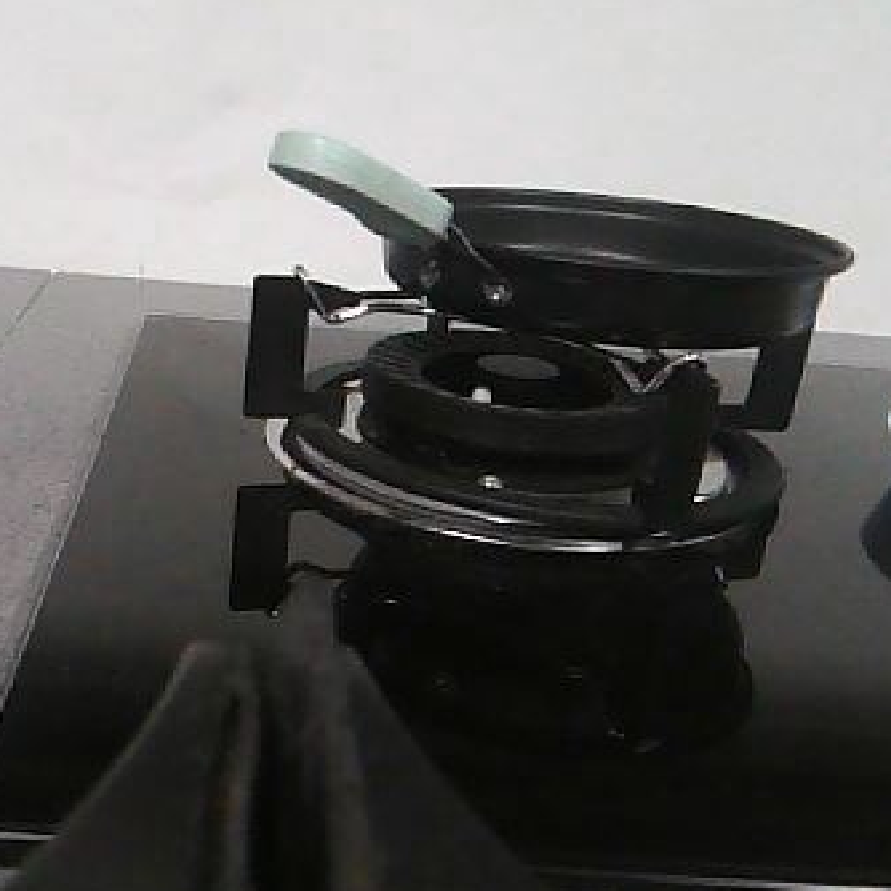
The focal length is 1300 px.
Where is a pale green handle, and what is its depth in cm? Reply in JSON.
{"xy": [393, 204], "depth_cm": 35.9}
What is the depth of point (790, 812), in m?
0.281
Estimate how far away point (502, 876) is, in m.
0.081
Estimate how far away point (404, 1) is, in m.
0.682
